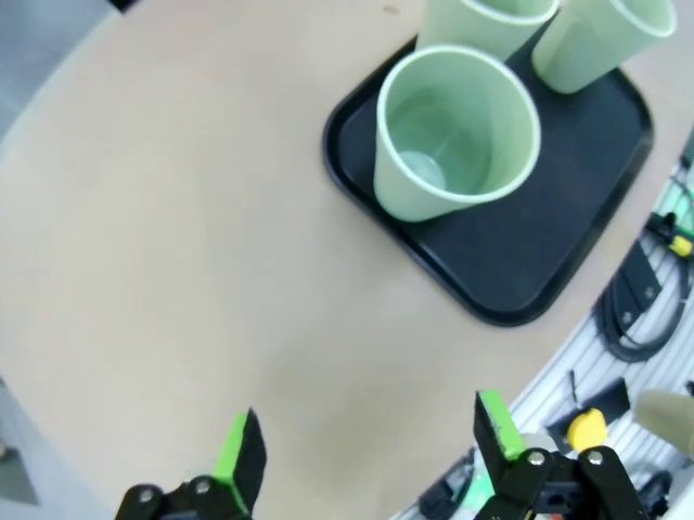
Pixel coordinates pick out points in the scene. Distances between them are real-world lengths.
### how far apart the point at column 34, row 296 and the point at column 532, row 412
64.4 cm

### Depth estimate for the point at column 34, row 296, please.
33.4 cm

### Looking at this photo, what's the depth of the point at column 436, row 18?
22.5 cm

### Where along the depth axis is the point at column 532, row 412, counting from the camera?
48.5 cm

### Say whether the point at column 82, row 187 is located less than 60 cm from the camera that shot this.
Yes

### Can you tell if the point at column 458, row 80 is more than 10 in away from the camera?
No

